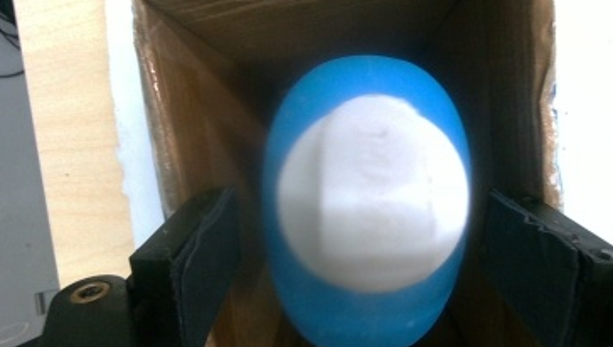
I'm trying to figure out if the spot at pixel column 88, row 31 or the spot at pixel column 209, row 152 is closer to the camera. Which? -> The spot at pixel column 209, row 152
Please report the distance between the lens and the spot at pixel column 258, row 37. -> 131 millimetres
From where this photo was taken, how far away is the spot at pixel column 186, row 219? -> 80 millimetres
Depth to the spot at pixel column 504, row 187, please. -> 95 millimetres
Please report the distance between the lens and the spot at pixel column 12, row 34. -> 1038 millimetres
Distance between the spot at pixel column 15, row 147 and the spot at pixel column 209, row 152 please -> 1232 millimetres
How far does the spot at pixel column 15, row 147 lie from the point of view of this shot? -> 1064 millimetres
